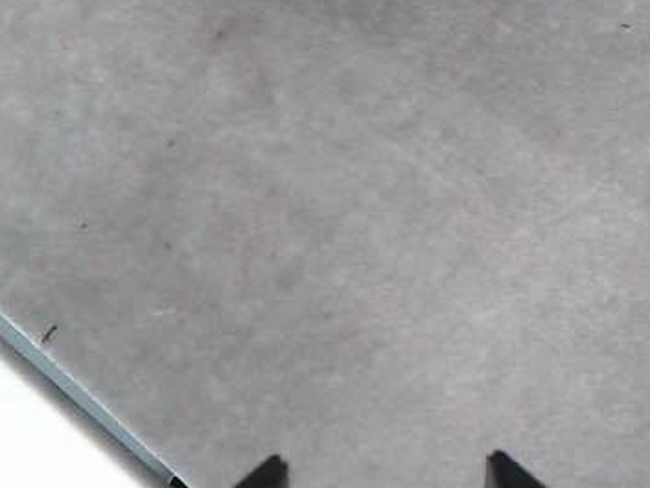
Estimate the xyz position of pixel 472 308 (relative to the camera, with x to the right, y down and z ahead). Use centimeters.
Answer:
(5.1, 2.2, 28.2)

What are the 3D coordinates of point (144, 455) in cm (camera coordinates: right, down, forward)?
(-6.7, 7.9, 31.1)

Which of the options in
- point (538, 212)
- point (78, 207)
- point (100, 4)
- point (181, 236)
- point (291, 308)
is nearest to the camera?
point (538, 212)

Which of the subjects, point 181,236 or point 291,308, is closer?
point 291,308

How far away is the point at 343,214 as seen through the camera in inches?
12.14

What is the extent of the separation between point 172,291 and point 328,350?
0.229 feet

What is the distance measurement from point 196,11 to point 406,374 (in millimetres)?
181

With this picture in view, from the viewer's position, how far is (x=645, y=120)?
280 mm

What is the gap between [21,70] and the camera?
1.260 ft

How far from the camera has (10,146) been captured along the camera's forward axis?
374 millimetres

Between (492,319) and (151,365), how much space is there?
0.430 ft

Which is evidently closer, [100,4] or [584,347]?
[584,347]

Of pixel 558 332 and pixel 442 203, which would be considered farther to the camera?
pixel 442 203

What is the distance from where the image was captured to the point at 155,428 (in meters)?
0.312

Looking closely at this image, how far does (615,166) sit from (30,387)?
0.778 ft

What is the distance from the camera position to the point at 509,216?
0.941ft

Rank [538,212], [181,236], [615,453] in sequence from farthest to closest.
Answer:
[181,236], [538,212], [615,453]

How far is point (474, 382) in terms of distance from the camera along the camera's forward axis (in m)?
0.275

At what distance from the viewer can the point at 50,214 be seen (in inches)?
14.02

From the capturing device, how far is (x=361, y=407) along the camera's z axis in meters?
0.286

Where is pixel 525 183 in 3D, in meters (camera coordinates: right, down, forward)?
(0.070, -0.021, 0.288)

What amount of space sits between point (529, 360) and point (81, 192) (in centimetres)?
19.7

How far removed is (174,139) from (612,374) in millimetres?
195
